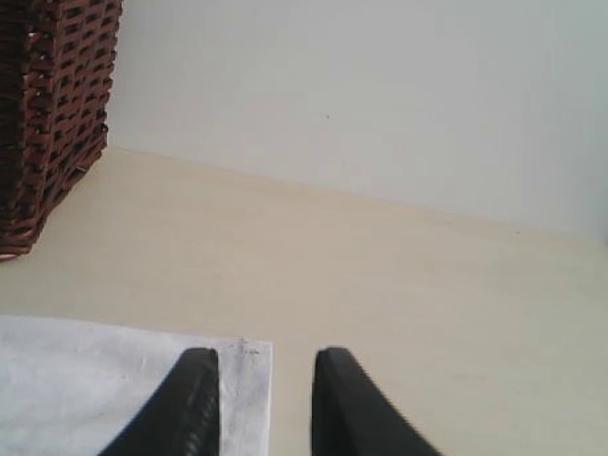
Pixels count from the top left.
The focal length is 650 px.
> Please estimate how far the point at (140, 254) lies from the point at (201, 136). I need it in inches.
Best guess: 7.7 in.
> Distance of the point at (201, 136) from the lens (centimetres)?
About 65.7 cm from the camera.
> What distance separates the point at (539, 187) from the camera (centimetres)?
About 69.4 cm from the camera.
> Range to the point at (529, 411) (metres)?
Maybe 0.450 m.
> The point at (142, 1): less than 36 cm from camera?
nope
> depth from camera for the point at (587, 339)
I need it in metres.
It's 0.552 m away.
